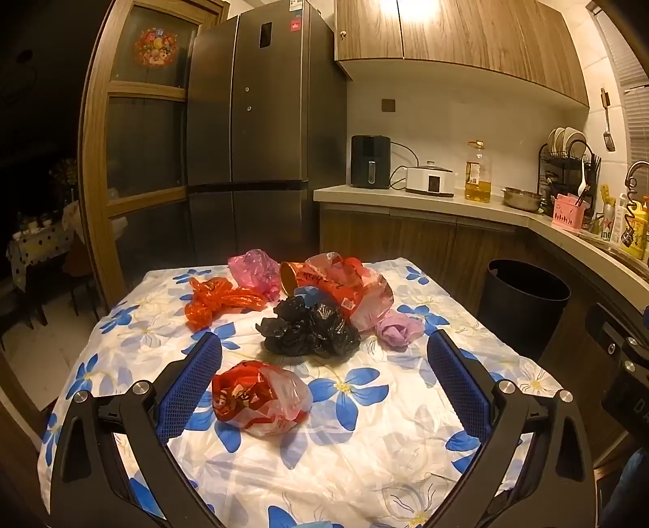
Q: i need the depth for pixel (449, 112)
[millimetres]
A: Roughly 1189 mm
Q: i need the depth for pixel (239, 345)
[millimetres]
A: Roughly 342 mm
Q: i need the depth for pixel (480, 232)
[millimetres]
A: Roughly 908 mm
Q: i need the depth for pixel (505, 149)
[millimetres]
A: Roughly 1131 mm
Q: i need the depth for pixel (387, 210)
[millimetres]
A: Roughly 1024 mm
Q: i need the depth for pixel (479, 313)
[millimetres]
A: Roughly 484 mm
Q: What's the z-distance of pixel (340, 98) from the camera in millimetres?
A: Roughly 1240 mm
